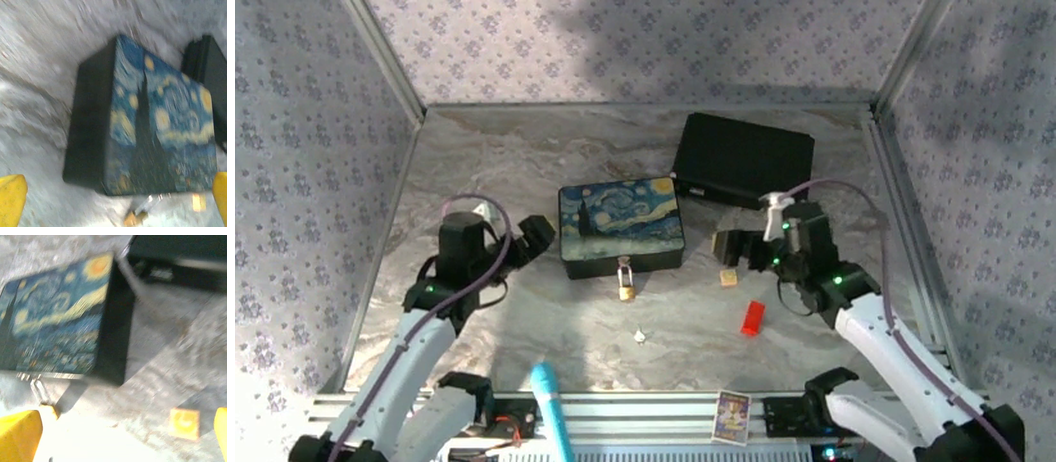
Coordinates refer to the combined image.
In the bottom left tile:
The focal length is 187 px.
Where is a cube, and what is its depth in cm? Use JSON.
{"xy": [184, 422], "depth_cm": 21.2}
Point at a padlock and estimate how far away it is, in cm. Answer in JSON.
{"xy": [45, 402], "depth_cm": 32.6}
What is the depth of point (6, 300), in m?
0.331
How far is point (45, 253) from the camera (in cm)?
50.4
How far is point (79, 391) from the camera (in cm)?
30.4
